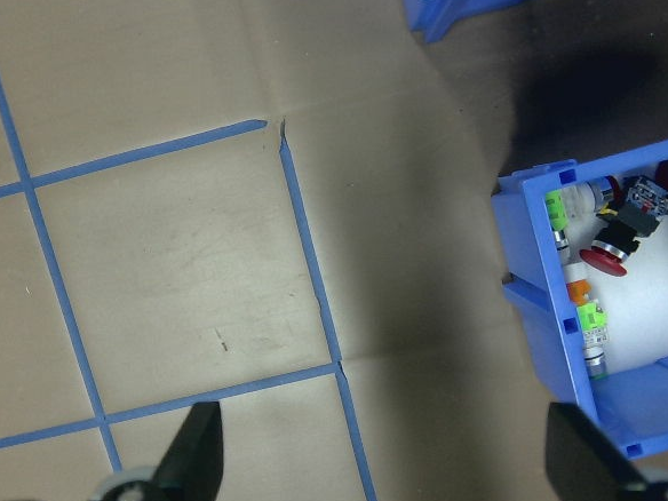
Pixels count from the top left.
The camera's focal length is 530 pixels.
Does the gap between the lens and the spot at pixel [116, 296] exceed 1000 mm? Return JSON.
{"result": false}
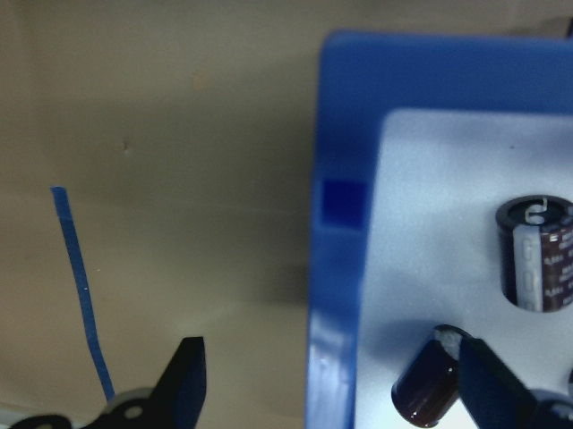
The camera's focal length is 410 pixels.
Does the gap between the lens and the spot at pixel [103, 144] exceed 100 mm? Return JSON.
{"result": true}
